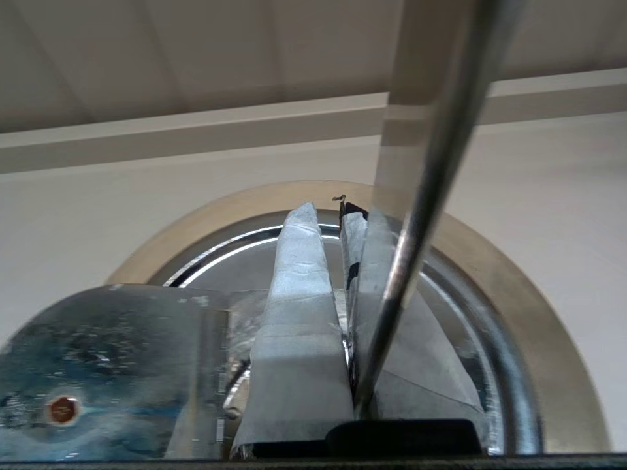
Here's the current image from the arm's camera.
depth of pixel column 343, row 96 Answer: 313 millimetres
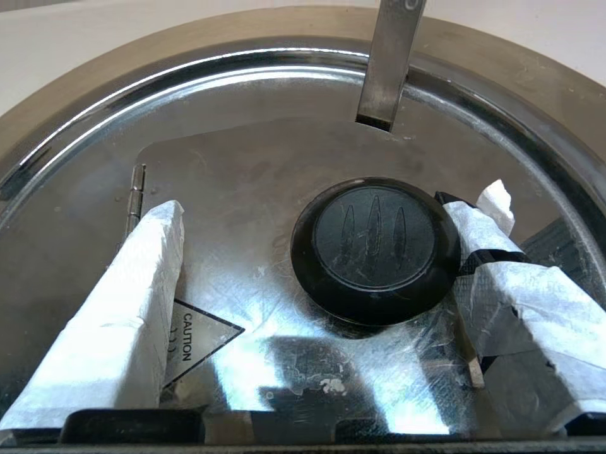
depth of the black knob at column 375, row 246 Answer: 97 millimetres
